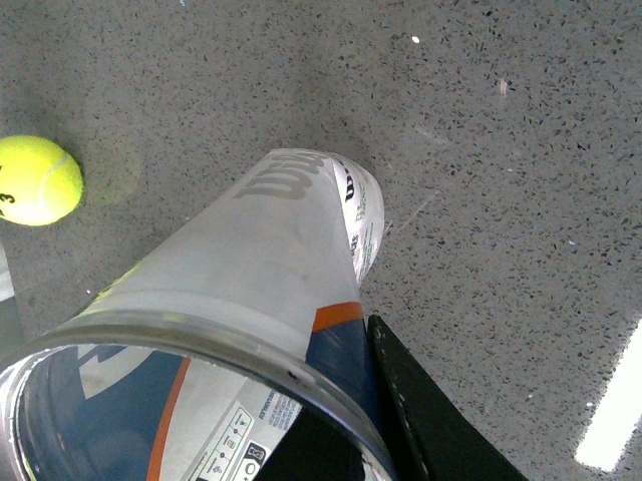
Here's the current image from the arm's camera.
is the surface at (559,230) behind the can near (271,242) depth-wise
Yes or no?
Yes
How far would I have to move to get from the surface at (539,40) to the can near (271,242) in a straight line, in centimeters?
Looks like 19.5 centimeters.
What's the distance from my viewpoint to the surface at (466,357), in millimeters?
I'd estimate 266 millimeters.
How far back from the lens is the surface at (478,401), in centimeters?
I'd estimate 27.3 centimeters.
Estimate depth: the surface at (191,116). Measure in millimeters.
The depth is 285 millimeters.
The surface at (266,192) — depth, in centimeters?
The depth is 11.2 centimeters.
